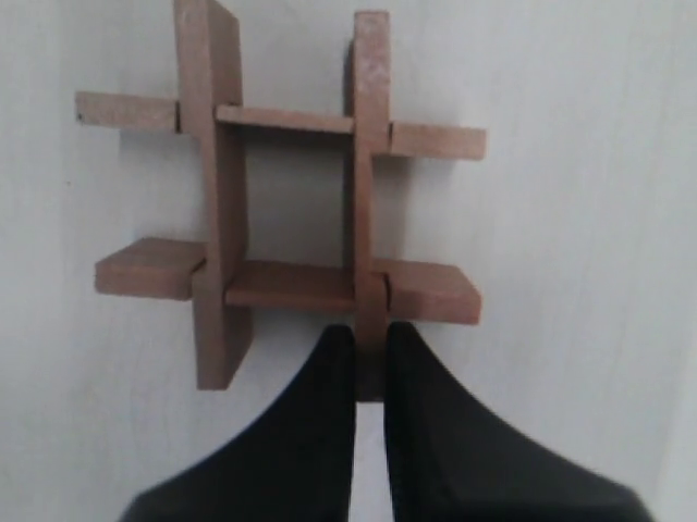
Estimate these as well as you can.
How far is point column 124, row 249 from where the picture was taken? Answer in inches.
approximately 4.6 in
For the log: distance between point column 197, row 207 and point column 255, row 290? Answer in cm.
approximately 2.9 cm
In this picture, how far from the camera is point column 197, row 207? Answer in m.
approximately 0.125 m
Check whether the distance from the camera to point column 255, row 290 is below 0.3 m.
yes
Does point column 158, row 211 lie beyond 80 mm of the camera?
yes
